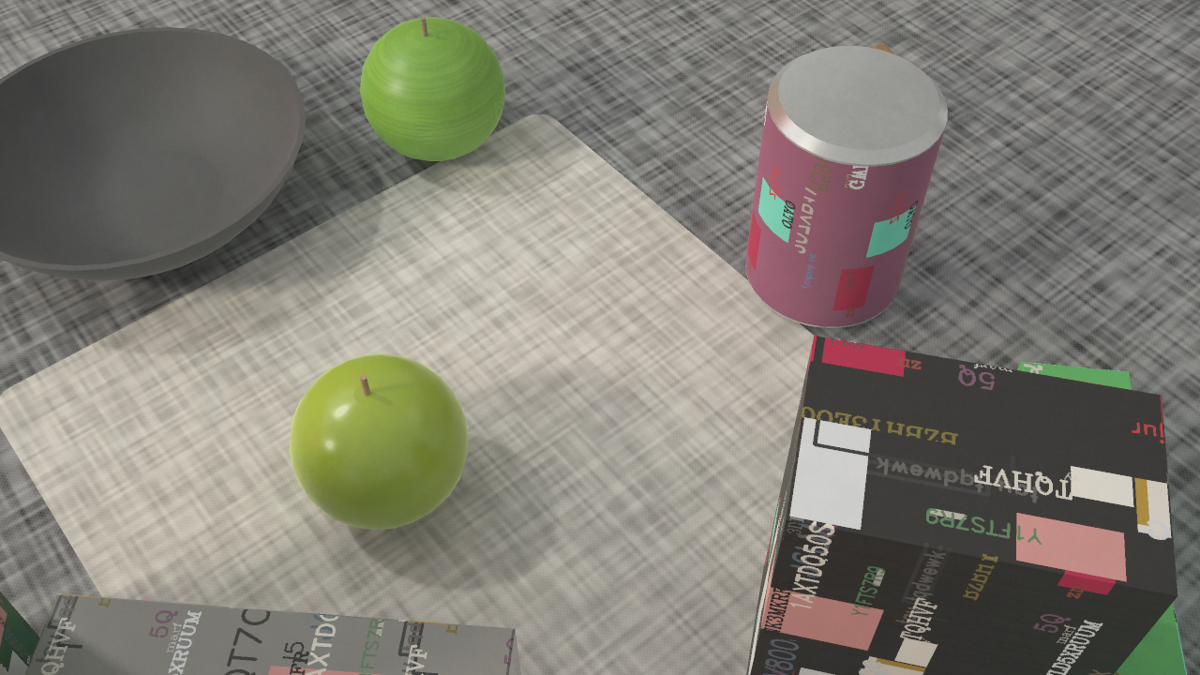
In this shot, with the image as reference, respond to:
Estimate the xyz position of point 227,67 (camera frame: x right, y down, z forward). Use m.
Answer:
(-0.196, -0.142, 0.625)

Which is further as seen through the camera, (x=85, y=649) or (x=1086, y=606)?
(x=85, y=649)

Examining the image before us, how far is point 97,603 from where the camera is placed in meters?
0.405

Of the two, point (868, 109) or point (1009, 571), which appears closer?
point (1009, 571)

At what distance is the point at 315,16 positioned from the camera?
707mm

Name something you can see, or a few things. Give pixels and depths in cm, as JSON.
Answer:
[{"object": "can", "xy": [841, 183], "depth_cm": 47.8}]

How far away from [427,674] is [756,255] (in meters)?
0.252

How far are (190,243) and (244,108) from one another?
0.407 feet

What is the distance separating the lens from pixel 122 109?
0.630 meters

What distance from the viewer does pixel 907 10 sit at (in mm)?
708

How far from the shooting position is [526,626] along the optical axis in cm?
46.1

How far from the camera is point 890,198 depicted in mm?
486

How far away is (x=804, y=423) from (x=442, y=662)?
5.85 inches

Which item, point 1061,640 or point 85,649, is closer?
point 1061,640

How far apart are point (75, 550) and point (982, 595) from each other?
35.5cm

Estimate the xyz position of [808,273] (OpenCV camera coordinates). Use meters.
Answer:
(0.092, -0.028, 0.524)

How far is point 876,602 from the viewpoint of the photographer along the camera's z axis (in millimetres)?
339

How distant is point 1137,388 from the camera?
532mm
